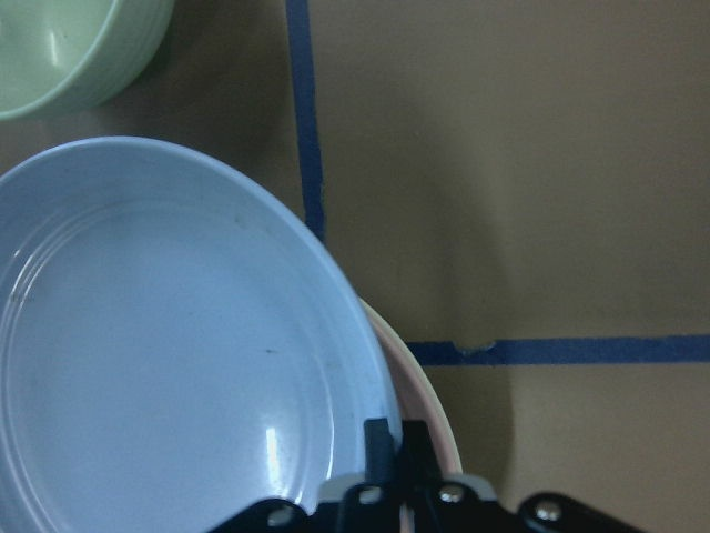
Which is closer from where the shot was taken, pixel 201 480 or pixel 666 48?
pixel 666 48

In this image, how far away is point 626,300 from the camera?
7.36 inches

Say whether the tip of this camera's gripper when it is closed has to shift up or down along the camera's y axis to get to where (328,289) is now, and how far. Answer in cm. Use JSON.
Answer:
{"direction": "up", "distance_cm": 5.1}

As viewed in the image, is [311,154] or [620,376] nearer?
[620,376]

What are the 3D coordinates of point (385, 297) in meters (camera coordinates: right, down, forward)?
(0.012, 0.013, 0.214)

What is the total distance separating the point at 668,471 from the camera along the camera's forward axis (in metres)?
0.19

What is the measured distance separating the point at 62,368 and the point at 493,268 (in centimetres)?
17.9

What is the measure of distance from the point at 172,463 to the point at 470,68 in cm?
19.7

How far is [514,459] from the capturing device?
20.3cm

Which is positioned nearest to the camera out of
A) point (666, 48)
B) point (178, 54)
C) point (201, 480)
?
point (666, 48)

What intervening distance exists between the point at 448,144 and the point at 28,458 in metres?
0.22

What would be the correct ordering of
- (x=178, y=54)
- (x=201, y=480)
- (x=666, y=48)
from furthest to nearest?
(x=178, y=54), (x=201, y=480), (x=666, y=48)

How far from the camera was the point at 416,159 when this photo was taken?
0.679ft

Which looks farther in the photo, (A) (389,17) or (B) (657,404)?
(A) (389,17)

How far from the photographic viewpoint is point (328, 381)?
0.17 meters

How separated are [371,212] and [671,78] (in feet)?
0.39

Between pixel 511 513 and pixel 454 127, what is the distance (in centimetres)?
14.0

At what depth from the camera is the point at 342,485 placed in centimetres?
12.4

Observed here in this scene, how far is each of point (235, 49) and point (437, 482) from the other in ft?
0.64

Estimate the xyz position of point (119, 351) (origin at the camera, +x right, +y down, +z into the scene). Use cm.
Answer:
(-9.6, 3.4, 20.8)

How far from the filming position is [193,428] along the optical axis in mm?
211

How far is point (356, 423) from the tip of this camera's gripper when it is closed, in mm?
16

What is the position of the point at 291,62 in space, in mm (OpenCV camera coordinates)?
(-28, -87, 220)

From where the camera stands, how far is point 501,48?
0.637ft

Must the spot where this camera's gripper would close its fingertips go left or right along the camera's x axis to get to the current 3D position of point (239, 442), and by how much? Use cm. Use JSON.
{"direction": "left", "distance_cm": 5.8}

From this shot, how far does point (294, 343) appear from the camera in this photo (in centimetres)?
18.1

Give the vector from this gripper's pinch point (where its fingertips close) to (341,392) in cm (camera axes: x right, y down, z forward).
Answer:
(-1.7, -1.6, 1.1)
